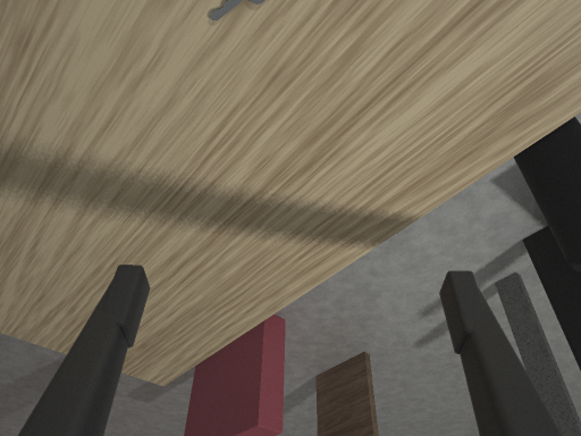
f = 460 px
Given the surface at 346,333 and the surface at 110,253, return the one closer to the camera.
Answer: the surface at 110,253
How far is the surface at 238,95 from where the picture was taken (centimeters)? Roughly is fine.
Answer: 40 cm
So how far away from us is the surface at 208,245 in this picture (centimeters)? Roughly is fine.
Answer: 54 cm
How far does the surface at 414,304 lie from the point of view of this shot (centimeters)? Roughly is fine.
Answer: 218 cm
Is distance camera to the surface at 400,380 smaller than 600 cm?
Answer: yes
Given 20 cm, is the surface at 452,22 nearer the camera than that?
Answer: no
